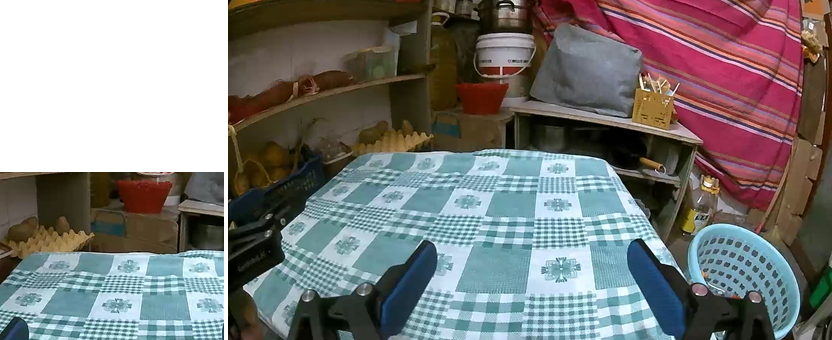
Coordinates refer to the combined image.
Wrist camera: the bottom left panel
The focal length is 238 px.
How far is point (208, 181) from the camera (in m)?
1.026
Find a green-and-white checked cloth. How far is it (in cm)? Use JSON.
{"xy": [124, 316], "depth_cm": 36.5}
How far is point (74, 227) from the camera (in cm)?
95.9
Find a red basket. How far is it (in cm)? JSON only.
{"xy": [143, 195], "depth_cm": 91.1}
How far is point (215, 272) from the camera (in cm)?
50.9
